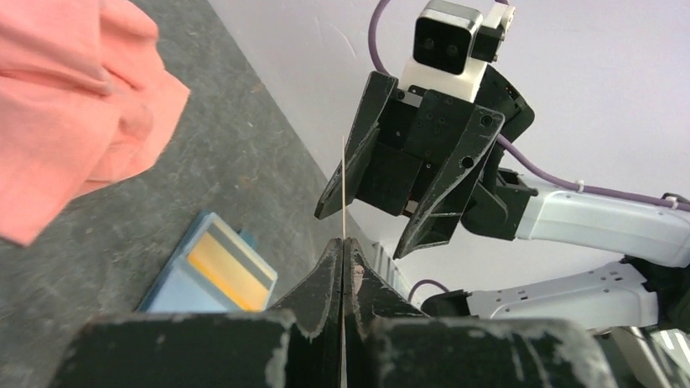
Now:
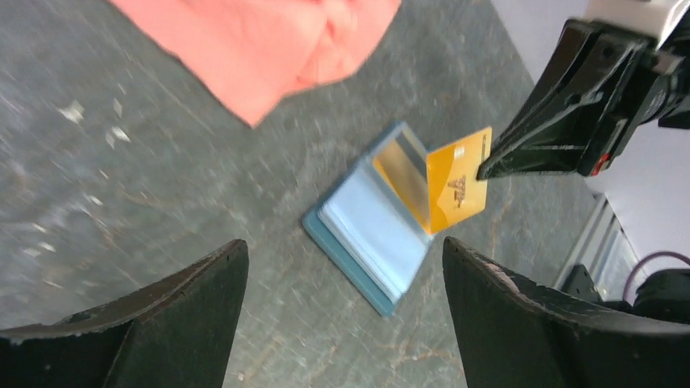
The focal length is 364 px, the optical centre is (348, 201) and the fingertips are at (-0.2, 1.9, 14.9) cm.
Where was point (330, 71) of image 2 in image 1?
[125, 168]
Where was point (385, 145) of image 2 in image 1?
[197, 238]
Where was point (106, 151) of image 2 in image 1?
out of view
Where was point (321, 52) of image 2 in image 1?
[113, 148]
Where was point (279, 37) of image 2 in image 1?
[60, 136]
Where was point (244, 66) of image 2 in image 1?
[5, 171]
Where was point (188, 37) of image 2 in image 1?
out of view
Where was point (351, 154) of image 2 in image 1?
[161, 253]
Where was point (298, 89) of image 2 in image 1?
[88, 192]
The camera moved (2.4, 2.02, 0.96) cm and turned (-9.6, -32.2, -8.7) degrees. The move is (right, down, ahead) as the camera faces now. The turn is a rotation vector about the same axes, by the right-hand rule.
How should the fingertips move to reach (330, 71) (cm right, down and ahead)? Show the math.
Match in image 1: (125, 168)
Lens distortion: small, but there's too little parallax to triangulate reliably
Depth ≈ 31.3 cm
Right of the camera = (x - centre x) · depth / focal length = (330 - 348) · 31.3 / 364 = -1.5 cm
Down from the camera = (y - centre y) · depth / focal length = (71 - 201) · 31.3 / 364 = -11.2 cm
From the fingertips = (right, down, depth) - fingertips = (-1.5, -11.2, 31.3) - (-0.2, 1.9, 14.9) = (-1.3, -13.1, 16.4) cm
Between the fingers? no
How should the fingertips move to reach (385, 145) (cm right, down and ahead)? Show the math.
Match in image 1: (197, 238)
Lens distortion: small
Without the rotation = (197, 238) rotated by (9.6, 32.2, 8.7) degrees = (411, 169)
Disparity in x = 411 - 385 = 26 px
Pixels from centre = 411 - 348 = 63 px
Depth = (focal length · move right - pixels from centre · move ahead) / disparity = (364 · 2.4 - 63 · 0.96) / 26 = (873.6 - 60.48) / 26 = 813.12 / 26 = 31.3 cm
Right of the camera = (x - centre x) · depth / focal length = (385 - 348) · 31.3 / 364 = 3.2 cm
Down from the camera = (y - centre y) · depth / focal length = (145 - 201) · 31.3 / 364 = -4.8 cm
From the fingertips = (right, down, depth) - fingertips = (3.2, -4.8, 31.3) - (-0.2, 1.9, 14.9) = (3.4, -6.7, 16.4) cm
Between the fingers? no
